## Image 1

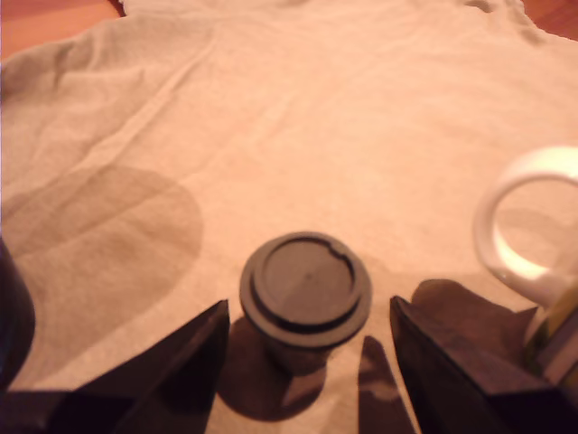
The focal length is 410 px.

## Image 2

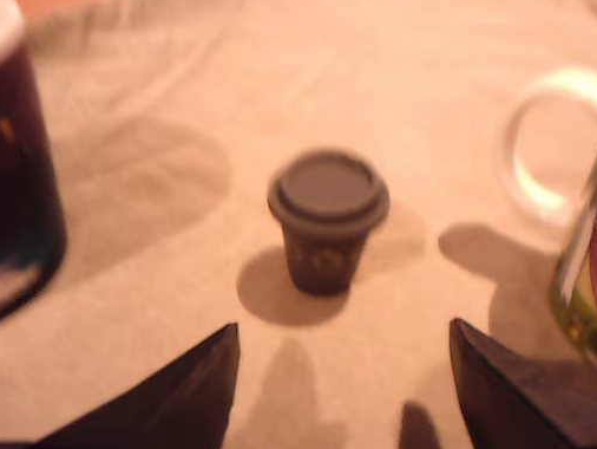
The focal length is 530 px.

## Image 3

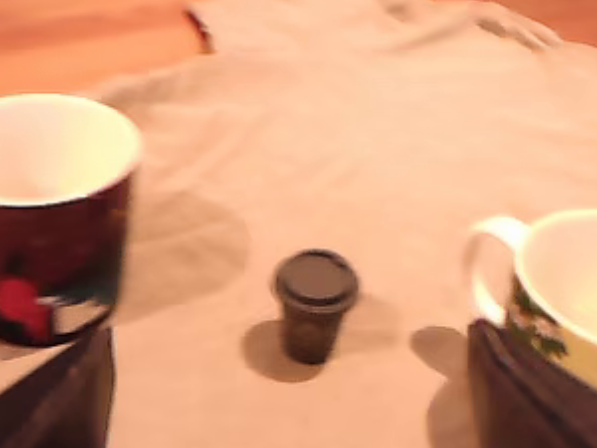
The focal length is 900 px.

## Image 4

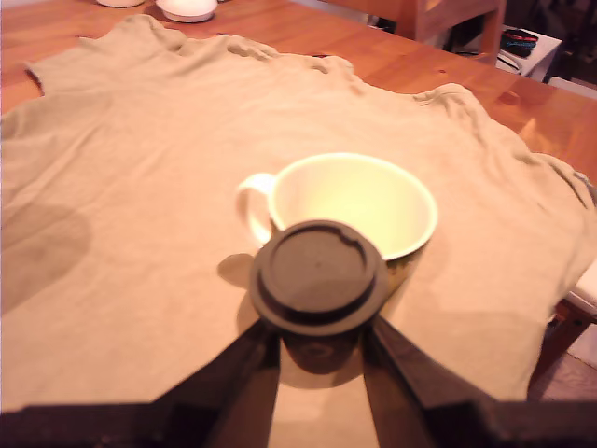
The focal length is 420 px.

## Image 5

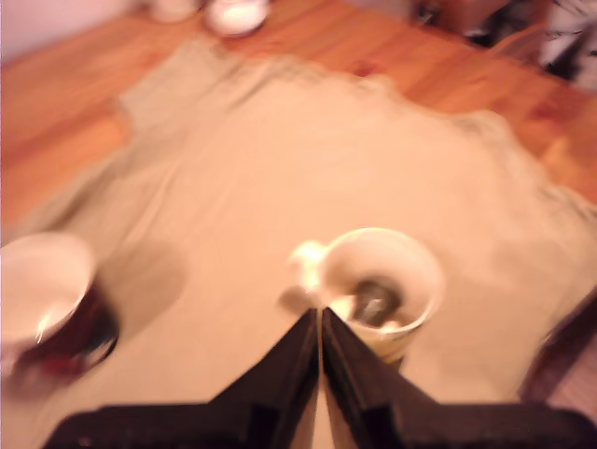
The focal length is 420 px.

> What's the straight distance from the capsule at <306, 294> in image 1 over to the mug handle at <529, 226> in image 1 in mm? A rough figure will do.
130 mm
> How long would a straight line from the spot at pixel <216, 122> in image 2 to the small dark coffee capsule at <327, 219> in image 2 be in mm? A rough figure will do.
117 mm
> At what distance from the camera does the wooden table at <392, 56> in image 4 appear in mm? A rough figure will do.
549 mm
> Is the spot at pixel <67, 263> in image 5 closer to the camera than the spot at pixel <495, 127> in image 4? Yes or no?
Yes
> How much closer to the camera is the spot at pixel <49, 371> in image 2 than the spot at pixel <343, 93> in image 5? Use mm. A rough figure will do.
372 mm
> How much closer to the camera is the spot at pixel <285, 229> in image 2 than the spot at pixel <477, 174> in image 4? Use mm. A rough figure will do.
204 mm
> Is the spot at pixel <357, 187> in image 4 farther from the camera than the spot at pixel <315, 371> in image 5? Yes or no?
Yes
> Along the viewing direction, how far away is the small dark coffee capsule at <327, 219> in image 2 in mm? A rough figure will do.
146 mm
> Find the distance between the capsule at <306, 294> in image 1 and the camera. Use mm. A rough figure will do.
107 mm
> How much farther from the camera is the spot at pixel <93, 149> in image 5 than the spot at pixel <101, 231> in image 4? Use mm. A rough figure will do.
194 mm
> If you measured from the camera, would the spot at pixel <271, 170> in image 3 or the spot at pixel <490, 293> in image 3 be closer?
The spot at pixel <490, 293> in image 3
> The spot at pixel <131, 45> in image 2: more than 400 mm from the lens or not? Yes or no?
No
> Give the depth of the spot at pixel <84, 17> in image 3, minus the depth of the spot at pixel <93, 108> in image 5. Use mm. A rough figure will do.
102 mm
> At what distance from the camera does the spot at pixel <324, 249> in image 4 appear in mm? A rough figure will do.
109 mm
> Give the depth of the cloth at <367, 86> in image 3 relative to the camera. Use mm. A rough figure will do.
574 mm
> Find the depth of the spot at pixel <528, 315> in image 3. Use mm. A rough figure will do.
318 mm
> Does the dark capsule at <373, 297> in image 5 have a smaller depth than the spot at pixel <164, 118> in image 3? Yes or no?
Yes
